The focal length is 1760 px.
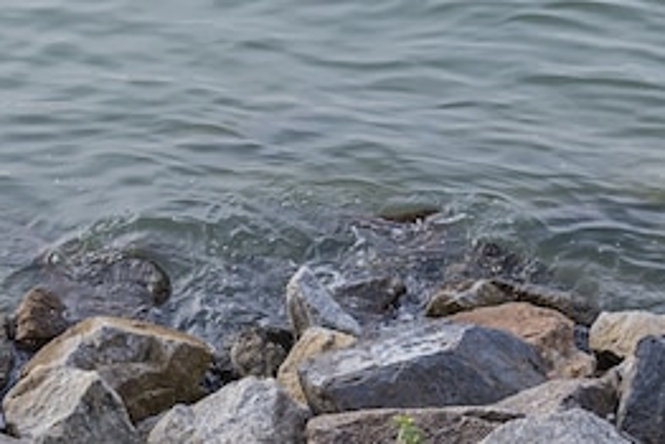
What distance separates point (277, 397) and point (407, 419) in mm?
1004

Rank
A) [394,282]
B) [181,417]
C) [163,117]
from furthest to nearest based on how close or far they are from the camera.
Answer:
[163,117] → [394,282] → [181,417]

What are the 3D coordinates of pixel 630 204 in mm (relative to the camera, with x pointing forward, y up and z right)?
(10996, 110, 1842)

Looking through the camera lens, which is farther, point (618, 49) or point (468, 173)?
point (618, 49)

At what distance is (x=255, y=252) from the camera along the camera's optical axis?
1042 centimetres

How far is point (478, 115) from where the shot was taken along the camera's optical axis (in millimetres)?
12330

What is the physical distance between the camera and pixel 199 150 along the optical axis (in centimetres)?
1174

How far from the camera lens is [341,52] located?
1336 centimetres

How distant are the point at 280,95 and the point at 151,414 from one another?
4.58 meters

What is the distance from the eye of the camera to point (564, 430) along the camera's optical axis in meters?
6.16

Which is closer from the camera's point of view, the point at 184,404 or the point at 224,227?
the point at 184,404

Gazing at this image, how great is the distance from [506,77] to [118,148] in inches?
120

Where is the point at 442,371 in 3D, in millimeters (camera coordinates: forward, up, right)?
(7585, -642, 472)

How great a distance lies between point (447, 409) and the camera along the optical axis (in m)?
6.80

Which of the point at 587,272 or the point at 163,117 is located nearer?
the point at 587,272

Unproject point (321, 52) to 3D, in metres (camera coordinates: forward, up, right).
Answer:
(13.37, 1.29, -0.09)

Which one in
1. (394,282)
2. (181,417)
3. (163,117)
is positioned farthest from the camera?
(163,117)

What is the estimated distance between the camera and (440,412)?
22.1ft

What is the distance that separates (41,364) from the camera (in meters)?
8.62

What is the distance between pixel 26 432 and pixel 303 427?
114 cm

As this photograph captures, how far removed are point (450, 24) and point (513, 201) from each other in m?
3.40

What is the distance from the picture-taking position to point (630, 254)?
10358 mm

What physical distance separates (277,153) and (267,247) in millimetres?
1313
